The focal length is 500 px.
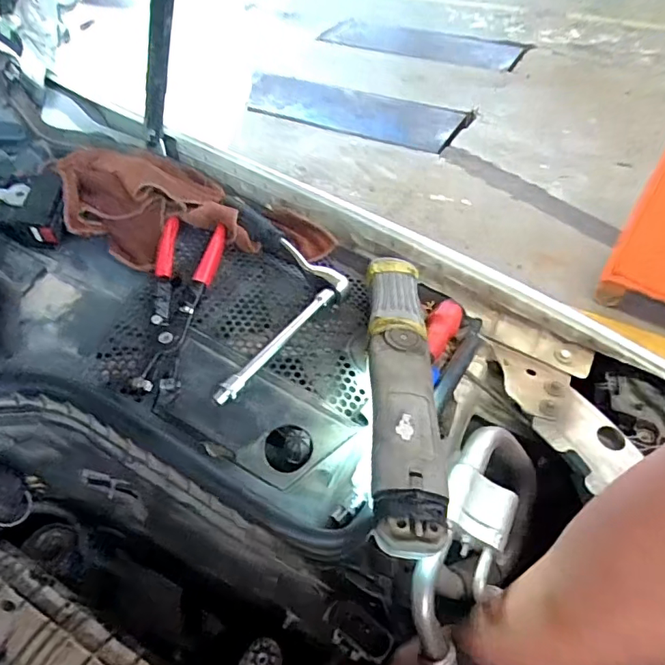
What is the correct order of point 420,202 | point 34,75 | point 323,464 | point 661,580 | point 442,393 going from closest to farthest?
point 661,580, point 323,464, point 442,393, point 34,75, point 420,202

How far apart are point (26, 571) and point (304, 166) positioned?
2.550 meters

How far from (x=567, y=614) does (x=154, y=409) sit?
344mm

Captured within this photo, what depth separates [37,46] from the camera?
2.234ft

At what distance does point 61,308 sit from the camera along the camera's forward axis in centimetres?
46.0

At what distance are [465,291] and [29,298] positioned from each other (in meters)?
0.465

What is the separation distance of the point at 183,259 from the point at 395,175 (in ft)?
7.601

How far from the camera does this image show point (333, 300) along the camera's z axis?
0.517 metres

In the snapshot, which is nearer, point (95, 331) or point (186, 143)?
point (95, 331)

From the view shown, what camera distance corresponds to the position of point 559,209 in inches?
93.75

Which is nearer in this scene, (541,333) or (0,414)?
(0,414)

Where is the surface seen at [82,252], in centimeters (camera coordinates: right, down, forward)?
(-26.2, -8.4, 52.6)

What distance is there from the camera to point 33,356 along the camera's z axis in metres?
0.433

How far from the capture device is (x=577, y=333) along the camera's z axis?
564 mm

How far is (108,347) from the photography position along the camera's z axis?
46.3 cm

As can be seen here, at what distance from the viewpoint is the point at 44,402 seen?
41.8cm

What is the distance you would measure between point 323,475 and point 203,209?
12.34 inches

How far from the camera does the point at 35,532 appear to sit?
0.518 metres

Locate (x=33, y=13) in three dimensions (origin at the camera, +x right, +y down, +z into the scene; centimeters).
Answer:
(-38.1, -40.6, 63.9)

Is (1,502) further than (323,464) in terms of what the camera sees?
Yes

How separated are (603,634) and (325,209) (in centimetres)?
51.7

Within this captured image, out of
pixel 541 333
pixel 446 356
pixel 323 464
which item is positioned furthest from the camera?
pixel 541 333

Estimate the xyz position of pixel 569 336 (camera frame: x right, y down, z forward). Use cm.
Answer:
(26.9, 0.5, 56.9)
